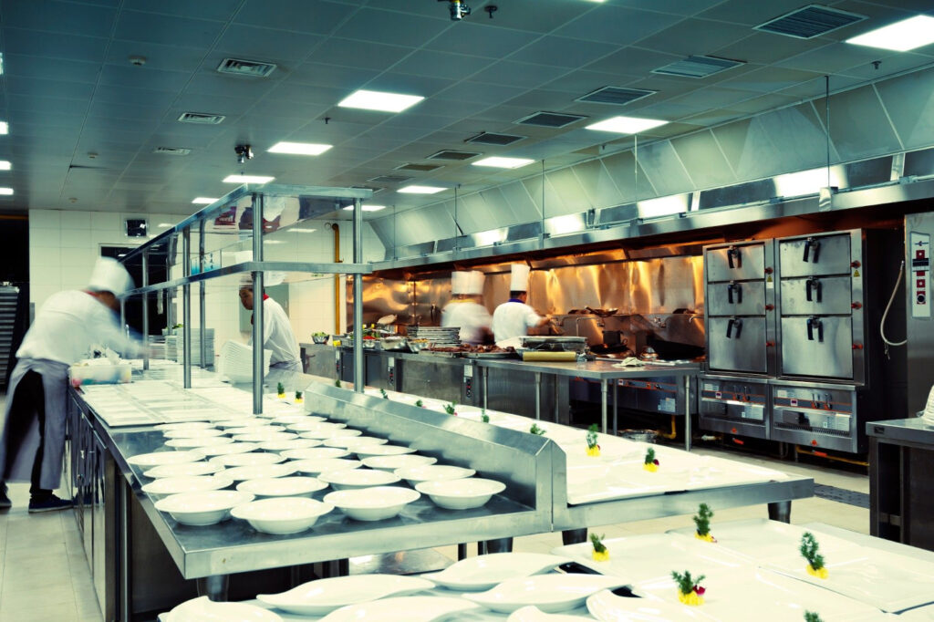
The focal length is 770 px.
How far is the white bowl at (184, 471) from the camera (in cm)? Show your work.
Edges: (144, 474), (224, 467)
True span ≈ 22.3 cm
Span in the image = √((224 − 144)² + (474 − 467)²) = 80 px
Distance from the camera = focal length × true span ÷ span in the image = 770 × 22.3 ÷ 80 = 214.6 cm
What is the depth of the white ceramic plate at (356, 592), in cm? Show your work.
Edges: (257, 600), (434, 586)
True span ≈ 32.8 cm
Span in the image = √((434 − 257)² + (600 − 586)²) = 178 px
Distance from the camera = focal length × true span ÷ span in the image = 770 × 32.8 ÷ 178 = 141.9 cm
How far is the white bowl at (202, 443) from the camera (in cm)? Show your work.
Edges: (165, 445), (232, 441)
True span ≈ 22.1 cm
Span in the image = √((232 − 165)² + (445 − 441)²) = 67 px
Distance from the camera = focal length × true span ÷ span in the image = 770 × 22.1 ÷ 67 = 254.0 cm
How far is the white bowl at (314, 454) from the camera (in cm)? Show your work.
Edges: (280, 454), (348, 451)
True span ≈ 20.6 cm
Span in the image = √((348 − 280)² + (454 − 451)²) = 68 px
Distance from the camera = focal length × true span ÷ span in the image = 770 × 20.6 ÷ 68 = 233.3 cm
